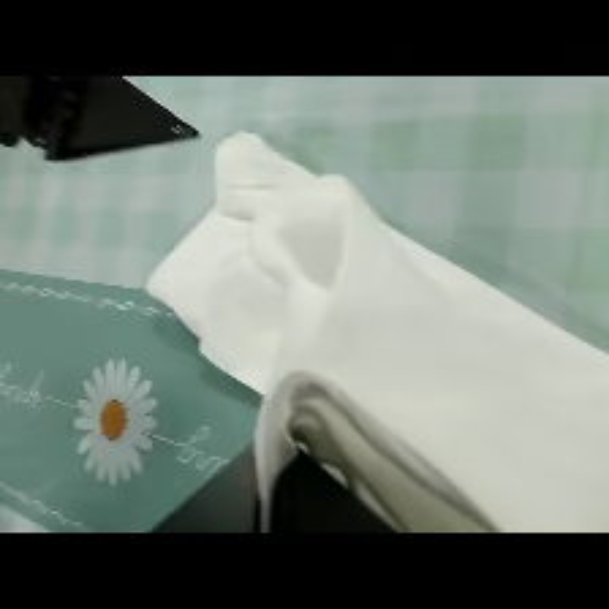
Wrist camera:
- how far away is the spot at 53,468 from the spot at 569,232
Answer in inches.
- 21.5 in
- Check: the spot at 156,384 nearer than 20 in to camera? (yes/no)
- No
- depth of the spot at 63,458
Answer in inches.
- 26.2 in
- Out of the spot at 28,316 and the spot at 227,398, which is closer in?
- The spot at 227,398
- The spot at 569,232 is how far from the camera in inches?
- 15.9 in
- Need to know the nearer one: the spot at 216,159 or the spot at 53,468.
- The spot at 216,159
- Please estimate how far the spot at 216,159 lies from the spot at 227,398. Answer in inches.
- 8.8 in
